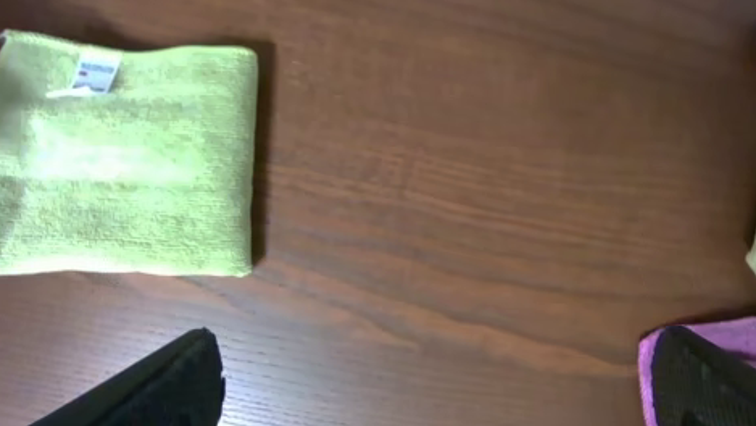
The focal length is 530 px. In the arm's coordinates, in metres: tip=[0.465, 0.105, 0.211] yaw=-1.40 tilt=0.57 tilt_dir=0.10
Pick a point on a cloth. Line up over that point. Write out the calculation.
Cloth: pixel (102, 178)
Where the gripper would land: (414, 284)
Gap right in the picture: about -0.174 m
Gap up in the picture: about 0.058 m
Picture right, in the arm's axes = (cos(yaw), sin(yaw)) = (cos(-1.40), sin(-1.40)) = (0.170, -0.985)
Picture up, in the arm's axes = (-sin(yaw), cos(yaw)) = (0.985, 0.170)
Move = gap right * picture right + gap up * picture up = -0.174 * (0.170, -0.985) + 0.058 * (0.985, 0.170) = (0.028, 0.181) m
Target = tip + move = (0.465, 0.105) + (0.028, 0.181) = (0.493, 0.286) m
Distance to move = sqrt(0.028^2 + 0.181^2) = 0.183 m
Lined up before moving (within 0.02 m)? 0.183 >= 0.02, so no
